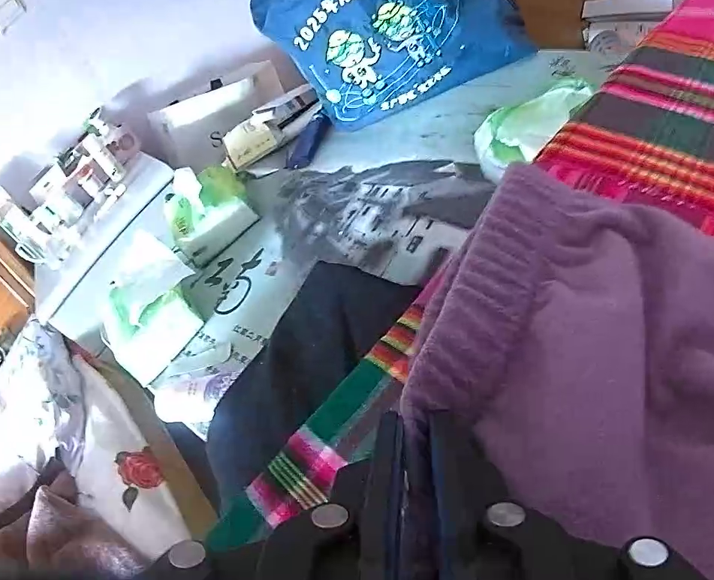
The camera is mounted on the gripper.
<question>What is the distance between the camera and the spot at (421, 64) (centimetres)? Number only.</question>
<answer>49.5</answer>
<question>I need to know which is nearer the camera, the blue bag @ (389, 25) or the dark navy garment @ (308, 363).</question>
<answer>dark navy garment</answer>
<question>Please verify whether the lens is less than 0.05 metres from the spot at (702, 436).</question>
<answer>no</answer>
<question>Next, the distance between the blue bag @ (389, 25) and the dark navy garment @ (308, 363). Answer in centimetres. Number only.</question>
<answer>38.6</answer>
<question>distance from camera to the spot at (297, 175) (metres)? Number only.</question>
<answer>0.561</answer>
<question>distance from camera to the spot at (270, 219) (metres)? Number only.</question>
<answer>0.527</answer>
